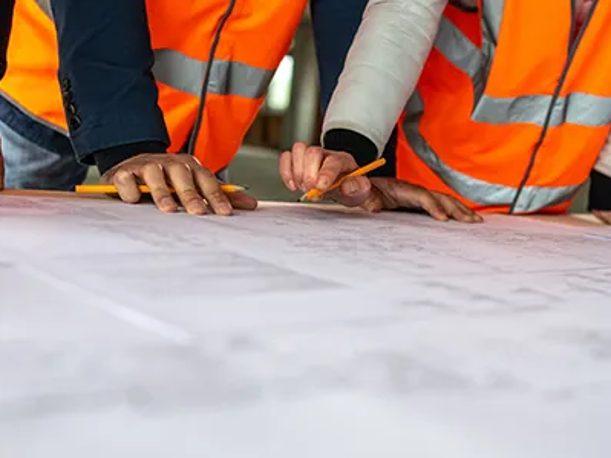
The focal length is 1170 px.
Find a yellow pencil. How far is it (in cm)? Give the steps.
Pixel: (141, 189)
Opposite edges: (75, 190), (245, 189)
Span in the image = √((245 - 75)² + (190 - 189)²) = 170 px
True span ≈ 17.5 cm
Distance = focal length × true span / span in the image = 1170 × 17.5 / 170 = 120.4 cm
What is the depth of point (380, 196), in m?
1.407
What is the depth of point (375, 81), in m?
1.337
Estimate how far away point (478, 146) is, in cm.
155.8
